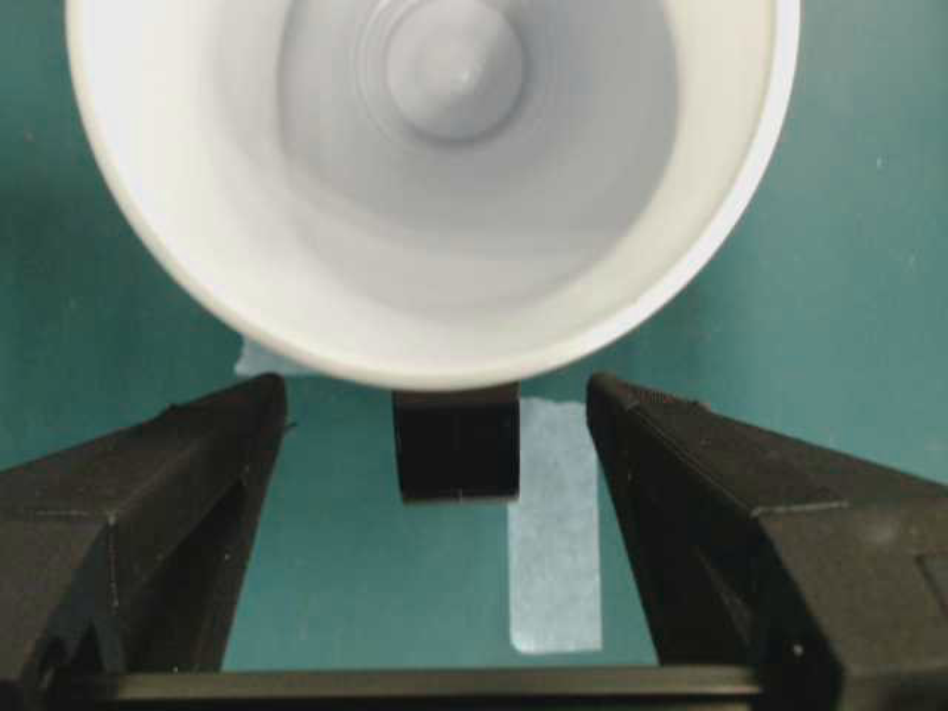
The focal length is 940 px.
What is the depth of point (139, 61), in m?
0.112
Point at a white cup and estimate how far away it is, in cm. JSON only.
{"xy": [419, 193], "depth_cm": 16.1}
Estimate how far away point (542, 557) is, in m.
0.186
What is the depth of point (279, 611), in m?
0.187
